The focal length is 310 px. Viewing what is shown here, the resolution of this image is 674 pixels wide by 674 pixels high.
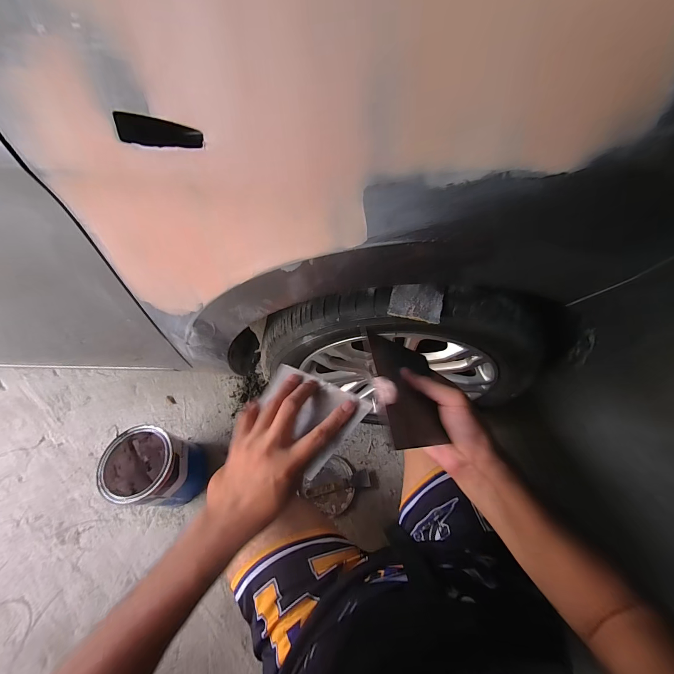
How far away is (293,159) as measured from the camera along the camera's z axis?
0.886 feet

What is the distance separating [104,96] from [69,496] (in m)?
1.027

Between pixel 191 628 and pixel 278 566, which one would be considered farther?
pixel 191 628

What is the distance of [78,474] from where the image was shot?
0.880m

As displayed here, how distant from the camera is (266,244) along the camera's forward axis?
1.067 ft

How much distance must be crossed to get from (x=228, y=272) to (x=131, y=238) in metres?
0.111

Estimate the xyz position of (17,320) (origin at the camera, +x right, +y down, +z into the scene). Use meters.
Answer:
(-1.226, -0.063, 1.188)

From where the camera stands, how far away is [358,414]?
33.5cm

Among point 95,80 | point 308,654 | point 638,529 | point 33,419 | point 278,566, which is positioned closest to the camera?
point 95,80

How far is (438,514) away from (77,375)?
1199mm

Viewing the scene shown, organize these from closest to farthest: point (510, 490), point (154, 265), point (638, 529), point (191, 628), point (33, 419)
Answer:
point (510, 490), point (154, 265), point (191, 628), point (638, 529), point (33, 419)

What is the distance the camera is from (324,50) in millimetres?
225

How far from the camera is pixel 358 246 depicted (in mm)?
317

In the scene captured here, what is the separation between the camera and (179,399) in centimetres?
98.4

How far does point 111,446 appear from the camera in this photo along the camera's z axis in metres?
0.721

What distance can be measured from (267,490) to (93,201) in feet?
1.110

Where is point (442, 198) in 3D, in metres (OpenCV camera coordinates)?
(0.097, -0.127, 0.283)

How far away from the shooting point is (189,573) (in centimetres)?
28.0

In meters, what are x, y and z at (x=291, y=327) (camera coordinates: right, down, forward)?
(-0.075, -0.016, 0.517)

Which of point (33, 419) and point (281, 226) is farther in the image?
point (33, 419)

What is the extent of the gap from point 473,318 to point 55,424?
1235 mm

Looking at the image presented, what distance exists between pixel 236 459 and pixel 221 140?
301mm
